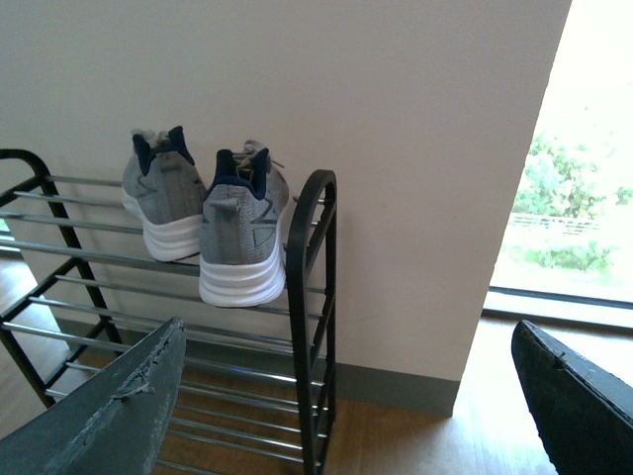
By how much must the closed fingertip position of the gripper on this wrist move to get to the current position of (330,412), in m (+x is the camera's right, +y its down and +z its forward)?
(0.021, 0.331, 0.716)

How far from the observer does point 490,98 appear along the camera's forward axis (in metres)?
0.485

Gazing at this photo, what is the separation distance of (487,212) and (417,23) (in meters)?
0.272

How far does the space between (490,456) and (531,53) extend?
0.701 metres

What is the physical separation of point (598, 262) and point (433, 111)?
927mm

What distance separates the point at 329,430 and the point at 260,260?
0.563 meters

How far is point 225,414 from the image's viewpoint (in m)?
0.836

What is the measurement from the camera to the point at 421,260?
0.629m

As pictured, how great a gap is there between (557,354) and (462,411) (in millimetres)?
859

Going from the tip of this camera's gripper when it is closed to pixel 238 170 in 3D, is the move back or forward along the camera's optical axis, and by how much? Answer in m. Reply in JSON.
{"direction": "forward", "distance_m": 0.259}

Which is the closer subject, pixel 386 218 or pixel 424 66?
pixel 424 66

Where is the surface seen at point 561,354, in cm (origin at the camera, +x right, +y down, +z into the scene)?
(5.2, 2.4, 8.3)

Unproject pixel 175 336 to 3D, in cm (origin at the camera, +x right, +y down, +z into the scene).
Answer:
(-3.3, 2.2, 9.1)

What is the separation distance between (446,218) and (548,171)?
58.9cm

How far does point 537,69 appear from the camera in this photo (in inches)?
18.06

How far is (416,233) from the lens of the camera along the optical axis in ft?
1.981

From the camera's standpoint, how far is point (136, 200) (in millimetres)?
417

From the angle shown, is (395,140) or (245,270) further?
(395,140)

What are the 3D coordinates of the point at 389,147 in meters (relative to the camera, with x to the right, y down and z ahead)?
(0.099, -0.129, 0.541)

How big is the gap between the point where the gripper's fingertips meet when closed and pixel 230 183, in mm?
269

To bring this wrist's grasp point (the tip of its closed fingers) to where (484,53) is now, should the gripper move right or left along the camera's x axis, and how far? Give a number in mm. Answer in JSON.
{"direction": "right", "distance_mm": 189}

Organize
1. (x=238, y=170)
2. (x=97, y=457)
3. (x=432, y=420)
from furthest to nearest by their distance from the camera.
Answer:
1. (x=432, y=420)
2. (x=238, y=170)
3. (x=97, y=457)

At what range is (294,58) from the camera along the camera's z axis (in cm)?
50.1

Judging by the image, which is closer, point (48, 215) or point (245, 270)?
point (245, 270)

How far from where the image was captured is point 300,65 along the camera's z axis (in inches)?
19.84

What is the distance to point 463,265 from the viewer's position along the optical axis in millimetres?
622

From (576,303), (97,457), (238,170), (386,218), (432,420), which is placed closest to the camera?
(97,457)
